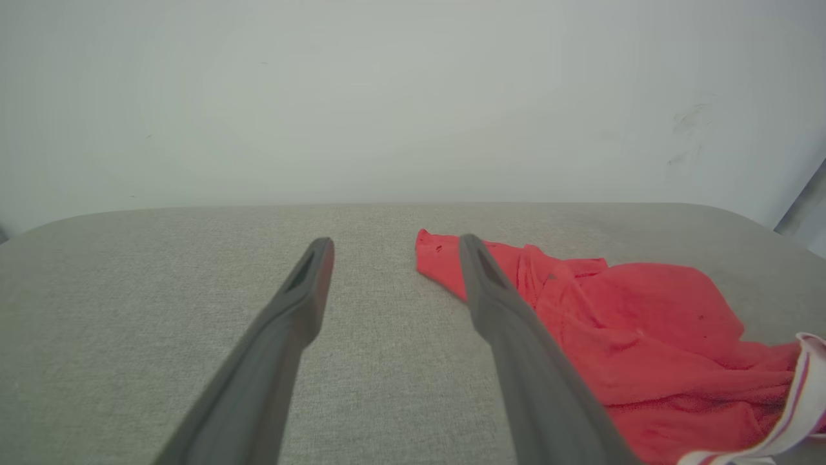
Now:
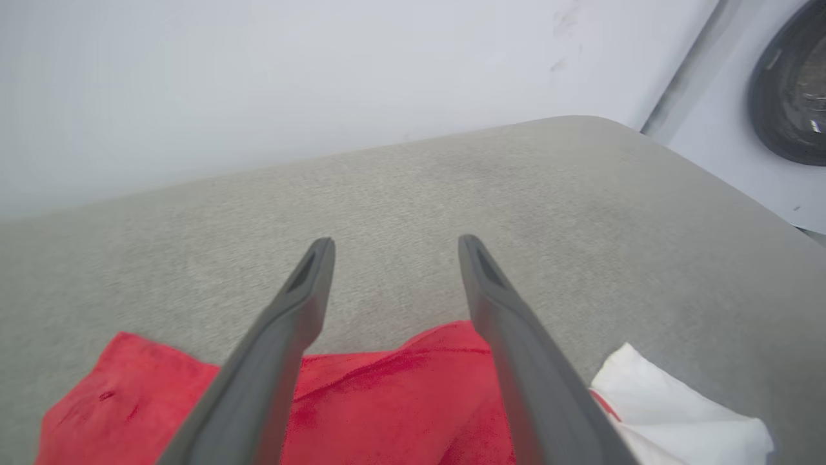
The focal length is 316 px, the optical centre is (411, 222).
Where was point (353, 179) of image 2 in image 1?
[496, 217]
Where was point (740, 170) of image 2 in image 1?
out of view
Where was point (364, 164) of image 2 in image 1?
[502, 209]
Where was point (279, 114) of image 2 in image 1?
[429, 169]
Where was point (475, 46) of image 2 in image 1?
[599, 134]
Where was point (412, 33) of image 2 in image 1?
[545, 119]
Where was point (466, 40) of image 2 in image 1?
[591, 129]
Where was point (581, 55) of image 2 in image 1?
[701, 153]
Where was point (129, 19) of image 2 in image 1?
[354, 91]
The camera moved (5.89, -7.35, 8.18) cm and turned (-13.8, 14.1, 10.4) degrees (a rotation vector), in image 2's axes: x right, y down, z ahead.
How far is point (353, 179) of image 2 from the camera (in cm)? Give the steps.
In image 1: (496, 217)
Lens distortion: small
With the camera's turn undone = (496, 217) rotated by (13.8, -14.1, -10.4) degrees = (409, 132)
Disparity in x = 409 - 353 = 56 px
Pixels from centre = 409 - 411 = -2 px
Depth = (focal length * move right - pixels from centre * move ahead) / disparity = (316 * 5.89 - (-2) * 8.18) / 56 = (1861.24 - (-16.36)) / 56 = 1877.6 / 56 = 33.5 cm
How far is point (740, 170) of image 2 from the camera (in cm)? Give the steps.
In image 1: out of view, so can't triangulate
Depth by eye ≈ 85.9 cm
